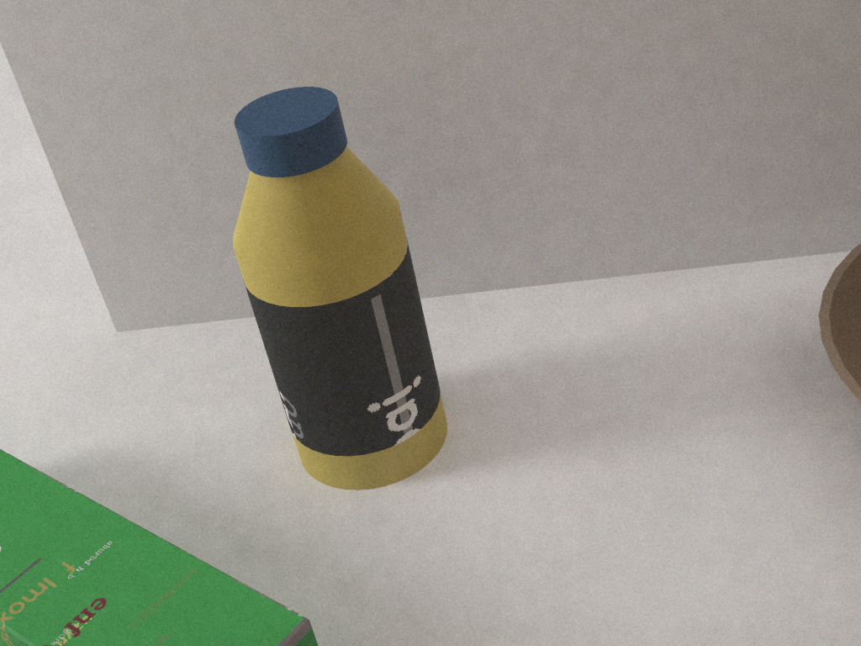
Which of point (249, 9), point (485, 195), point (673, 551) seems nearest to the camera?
point (673, 551)

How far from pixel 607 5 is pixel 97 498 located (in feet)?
0.783

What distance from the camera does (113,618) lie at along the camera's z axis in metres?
0.320

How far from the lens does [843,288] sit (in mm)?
384

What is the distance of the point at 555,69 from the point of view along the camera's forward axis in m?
0.422

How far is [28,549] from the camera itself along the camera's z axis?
34.8 cm

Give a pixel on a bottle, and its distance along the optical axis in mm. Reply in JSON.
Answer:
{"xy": [335, 296], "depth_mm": 355}

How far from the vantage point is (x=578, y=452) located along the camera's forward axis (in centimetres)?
39.5

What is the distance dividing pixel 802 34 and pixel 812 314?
96mm

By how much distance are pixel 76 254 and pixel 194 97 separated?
0.505ft

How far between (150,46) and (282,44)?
0.046 m

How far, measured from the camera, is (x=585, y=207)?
45.3cm

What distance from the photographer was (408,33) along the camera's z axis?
0.417 m

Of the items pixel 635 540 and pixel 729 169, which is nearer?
pixel 635 540

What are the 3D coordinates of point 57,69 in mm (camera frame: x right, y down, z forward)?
(-131, -89, 433)

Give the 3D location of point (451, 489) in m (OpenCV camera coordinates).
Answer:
(0.007, 0.053, 0.391)

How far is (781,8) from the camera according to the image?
405 mm

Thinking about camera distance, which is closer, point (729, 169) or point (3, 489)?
point (3, 489)
